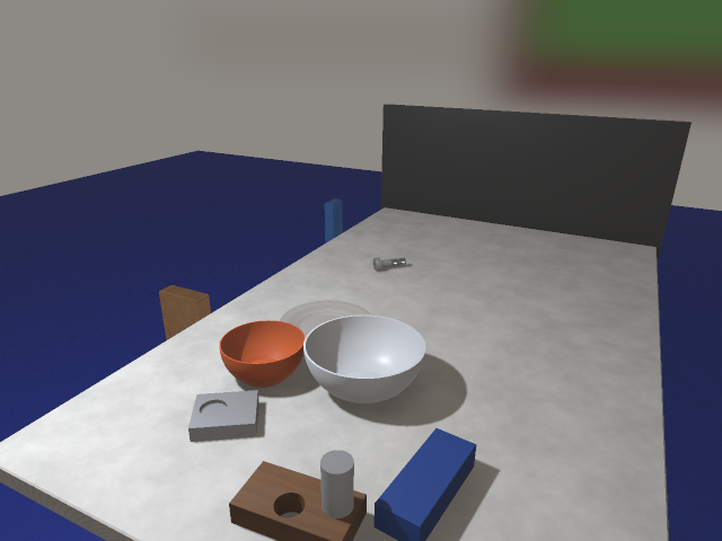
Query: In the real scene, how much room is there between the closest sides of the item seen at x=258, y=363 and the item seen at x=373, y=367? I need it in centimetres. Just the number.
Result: 0.6
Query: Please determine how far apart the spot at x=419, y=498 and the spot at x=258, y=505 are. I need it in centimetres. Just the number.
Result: 16.7
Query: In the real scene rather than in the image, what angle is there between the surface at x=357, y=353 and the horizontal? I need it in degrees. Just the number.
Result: 47
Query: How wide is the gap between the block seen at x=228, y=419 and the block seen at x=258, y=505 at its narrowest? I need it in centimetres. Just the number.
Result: 7.7
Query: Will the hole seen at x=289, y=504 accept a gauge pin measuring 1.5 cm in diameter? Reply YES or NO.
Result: YES
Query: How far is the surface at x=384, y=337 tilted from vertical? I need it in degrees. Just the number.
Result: 24
